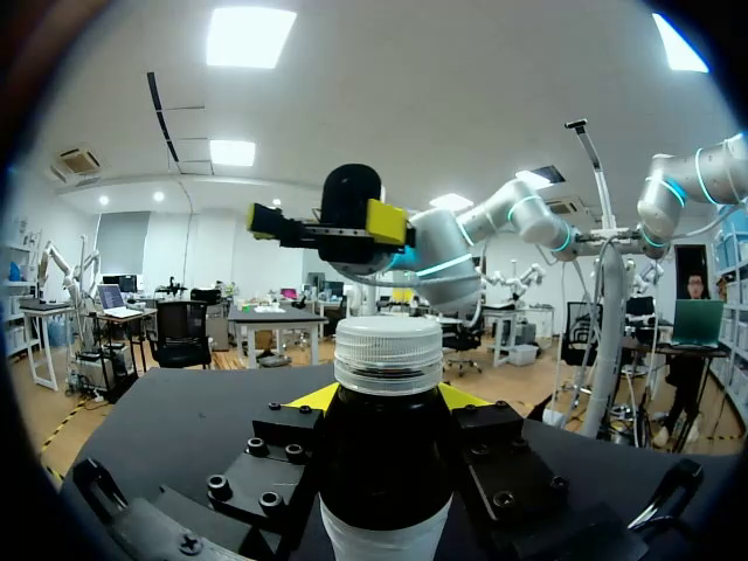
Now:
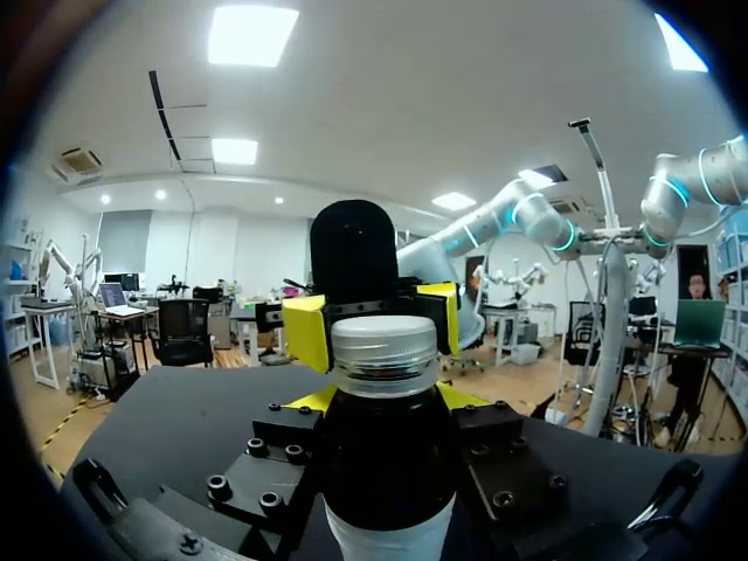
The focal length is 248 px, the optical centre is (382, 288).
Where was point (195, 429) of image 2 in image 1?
[194, 430]
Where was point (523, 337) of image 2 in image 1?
[520, 337]
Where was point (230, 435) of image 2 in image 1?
[229, 437]
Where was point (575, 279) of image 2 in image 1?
[572, 280]
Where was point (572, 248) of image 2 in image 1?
[568, 249]
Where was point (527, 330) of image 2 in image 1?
[525, 330]
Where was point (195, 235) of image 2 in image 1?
[193, 237]
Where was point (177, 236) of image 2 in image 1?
[174, 238]
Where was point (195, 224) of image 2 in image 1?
[193, 226]
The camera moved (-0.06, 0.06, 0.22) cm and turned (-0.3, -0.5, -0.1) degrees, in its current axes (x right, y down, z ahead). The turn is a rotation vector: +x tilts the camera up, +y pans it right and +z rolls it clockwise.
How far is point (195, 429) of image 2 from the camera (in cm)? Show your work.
Same point in image 1: (194, 430)
Lens distortion: too large to triangulate
Depth ≈ 24.8 cm
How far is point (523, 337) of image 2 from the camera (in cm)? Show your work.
Same point in image 1: (520, 337)
Lens distortion: too large to triangulate
Depth ≈ 393.7 cm
